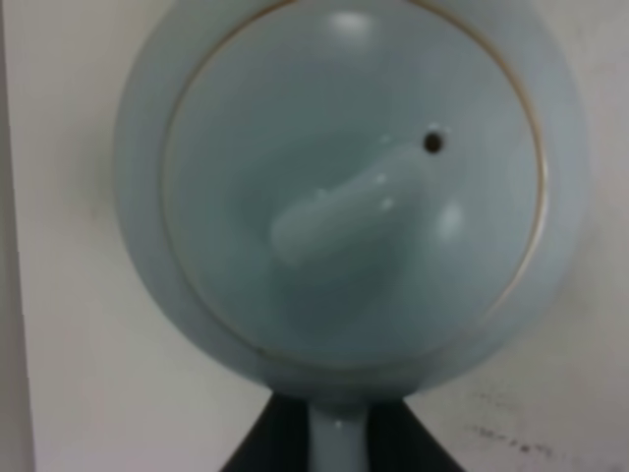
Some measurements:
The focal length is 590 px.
### How do the point at (571, 373) and the point at (83, 313) compare, which is closer to the camera?
The point at (571, 373).

### If I'm looking through this camera, how far away is the point at (90, 163)?
24.6 centimeters.

### How far apart, point to point, are the point at (597, 340) and the point at (111, 398)?
20.7 centimeters.

### What's the camera depth reading for the point at (597, 340)?
17.5 centimeters.

### Estimate the distance between the camera and the point at (28, 40).
24.5 centimeters.

### How far is the point at (90, 163) to the point at (28, 40)?
5.6 centimeters.

### How far from the camera would you say the point at (12, 78) is?
25.3 centimeters.

### How far is the point at (111, 398) from where the picture was taken?
27.5 centimeters.

